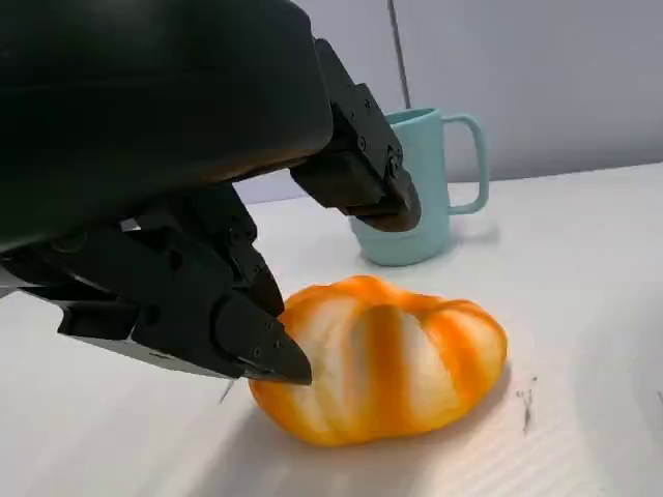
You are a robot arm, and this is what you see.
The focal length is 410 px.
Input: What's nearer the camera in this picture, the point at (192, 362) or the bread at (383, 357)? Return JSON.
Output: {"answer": "point at (192, 362)"}
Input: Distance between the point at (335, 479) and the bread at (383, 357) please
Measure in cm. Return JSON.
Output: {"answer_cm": 5.1}
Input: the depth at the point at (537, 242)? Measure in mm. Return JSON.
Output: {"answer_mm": 282}
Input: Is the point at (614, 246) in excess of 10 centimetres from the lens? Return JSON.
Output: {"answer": true}
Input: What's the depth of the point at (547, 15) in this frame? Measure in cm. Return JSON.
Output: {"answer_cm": 37.2}
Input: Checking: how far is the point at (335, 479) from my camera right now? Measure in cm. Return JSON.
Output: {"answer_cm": 14.8}
